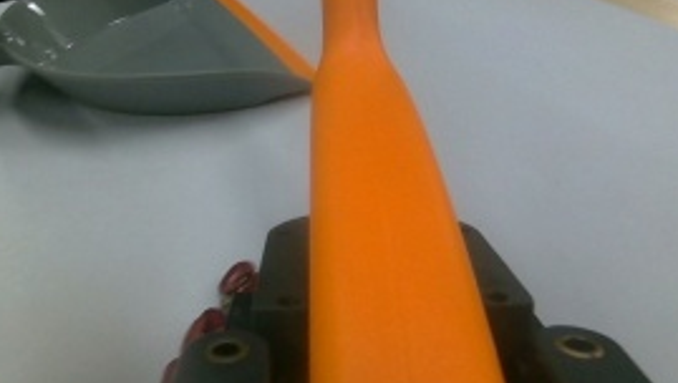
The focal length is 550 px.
What distance is pixel column 633, row 107 from the camera at? [mm]
Its depth is about 269 millimetres.
Is pixel column 422, row 13 more in the foreground than pixel column 107, row 160?
No
Estimate the camera's range to pixel column 505, row 238. [mm]
203 millimetres.
